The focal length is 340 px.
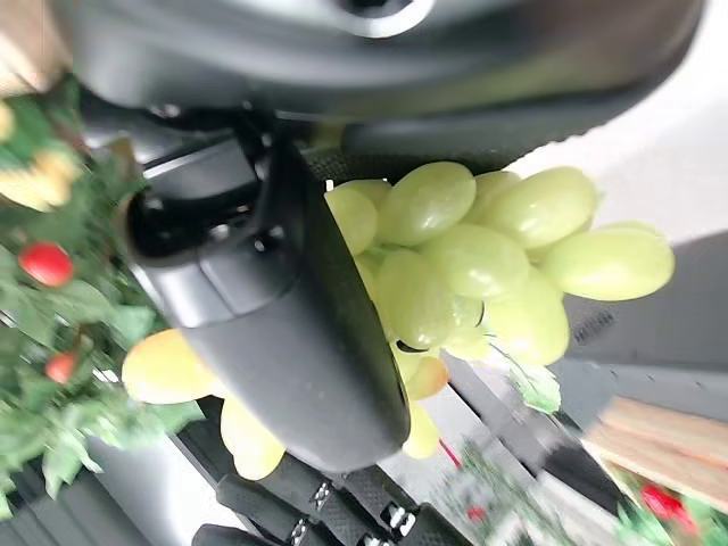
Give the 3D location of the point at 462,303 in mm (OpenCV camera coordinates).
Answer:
(28, 6, 95)

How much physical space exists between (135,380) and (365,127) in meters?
0.091

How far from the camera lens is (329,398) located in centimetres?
7.0

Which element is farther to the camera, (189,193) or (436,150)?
(436,150)

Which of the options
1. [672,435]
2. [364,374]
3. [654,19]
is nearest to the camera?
[654,19]

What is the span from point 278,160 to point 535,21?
4.0 cm

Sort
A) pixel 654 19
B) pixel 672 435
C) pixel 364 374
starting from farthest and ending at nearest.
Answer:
1. pixel 672 435
2. pixel 364 374
3. pixel 654 19

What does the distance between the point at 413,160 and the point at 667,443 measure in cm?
76.7

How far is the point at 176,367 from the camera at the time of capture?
0.095m

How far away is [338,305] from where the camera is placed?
0.064 meters

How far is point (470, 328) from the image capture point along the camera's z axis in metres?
0.100

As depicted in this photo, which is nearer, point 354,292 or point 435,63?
point 435,63

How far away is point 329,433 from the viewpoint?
0.075m

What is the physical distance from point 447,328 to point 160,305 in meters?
0.068

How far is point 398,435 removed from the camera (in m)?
0.086

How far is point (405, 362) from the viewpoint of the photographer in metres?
0.108

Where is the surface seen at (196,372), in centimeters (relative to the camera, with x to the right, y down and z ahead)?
(-4.6, 2.5, 9.5)

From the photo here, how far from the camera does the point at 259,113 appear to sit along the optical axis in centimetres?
5.4

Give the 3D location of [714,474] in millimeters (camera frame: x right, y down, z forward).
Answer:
(513, 280, 485)

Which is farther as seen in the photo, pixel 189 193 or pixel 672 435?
pixel 672 435

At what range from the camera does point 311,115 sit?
5.6 cm

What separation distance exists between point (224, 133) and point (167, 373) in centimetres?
7.3
